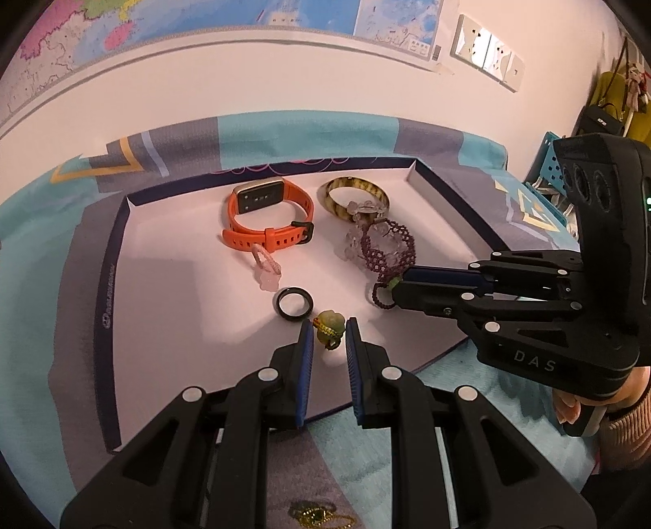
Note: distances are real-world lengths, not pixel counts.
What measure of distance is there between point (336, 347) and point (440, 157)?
40.5cm

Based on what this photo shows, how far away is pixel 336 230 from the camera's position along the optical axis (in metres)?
0.20

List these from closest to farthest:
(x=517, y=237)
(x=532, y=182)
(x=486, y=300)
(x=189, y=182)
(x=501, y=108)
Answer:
(x=486, y=300) → (x=189, y=182) → (x=517, y=237) → (x=501, y=108) → (x=532, y=182)

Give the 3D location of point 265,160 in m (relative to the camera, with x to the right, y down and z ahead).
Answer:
(-0.076, -0.123, 0.279)

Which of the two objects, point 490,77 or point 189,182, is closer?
point 189,182

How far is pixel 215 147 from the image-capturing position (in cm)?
24.6

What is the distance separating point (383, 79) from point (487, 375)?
0.36 meters

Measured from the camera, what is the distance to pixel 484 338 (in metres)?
0.09

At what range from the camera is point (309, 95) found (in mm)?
263

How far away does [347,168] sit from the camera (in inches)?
9.12

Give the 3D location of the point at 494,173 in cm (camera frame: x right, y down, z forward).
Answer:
(32.6, -17.5, 38.9)

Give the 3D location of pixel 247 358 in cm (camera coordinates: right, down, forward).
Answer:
(-4.3, 5.1, 12.3)

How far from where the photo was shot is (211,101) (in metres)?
0.22

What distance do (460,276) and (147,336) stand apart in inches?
7.52

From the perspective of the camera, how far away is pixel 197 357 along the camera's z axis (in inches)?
4.60

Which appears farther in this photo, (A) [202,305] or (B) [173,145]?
(B) [173,145]

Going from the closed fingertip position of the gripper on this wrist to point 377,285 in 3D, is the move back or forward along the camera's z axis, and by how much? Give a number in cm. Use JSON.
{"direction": "forward", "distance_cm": 3.0}

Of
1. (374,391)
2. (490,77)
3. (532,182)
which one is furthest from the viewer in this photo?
(532,182)

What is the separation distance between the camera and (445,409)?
0.06 metres

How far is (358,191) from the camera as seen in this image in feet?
0.79

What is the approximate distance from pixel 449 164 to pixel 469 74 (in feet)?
0.64

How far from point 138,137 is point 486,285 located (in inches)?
13.81

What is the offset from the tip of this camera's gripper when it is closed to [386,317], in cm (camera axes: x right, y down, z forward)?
(3.7, 0.0, 2.3)

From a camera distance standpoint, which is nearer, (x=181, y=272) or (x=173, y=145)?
(x=181, y=272)

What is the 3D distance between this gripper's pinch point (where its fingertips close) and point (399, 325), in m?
0.05

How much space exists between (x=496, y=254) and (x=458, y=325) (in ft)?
0.23

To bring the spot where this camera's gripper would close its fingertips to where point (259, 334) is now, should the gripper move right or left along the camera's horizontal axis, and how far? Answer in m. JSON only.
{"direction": "left", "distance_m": 0.038}
